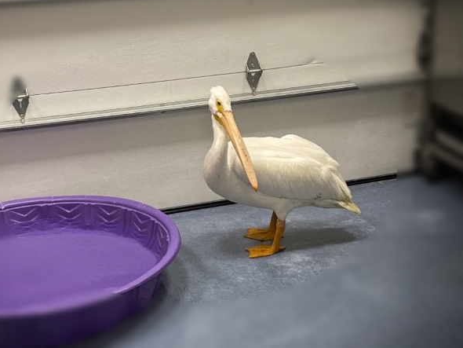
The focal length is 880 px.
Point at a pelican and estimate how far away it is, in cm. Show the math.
Position in the image: (270, 174)
Endpoints: (213, 137), (359, 212)
Size in the image = √((359 − 213)² + (212 − 137)²) = 164 px
True size ≈ 74.0 cm
Distance from the camera = focal length × true size / size in the image = 880 × 74.0 / 164 = 397.1 cm
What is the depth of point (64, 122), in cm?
371.1
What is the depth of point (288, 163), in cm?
401.1
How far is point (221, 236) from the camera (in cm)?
399.0
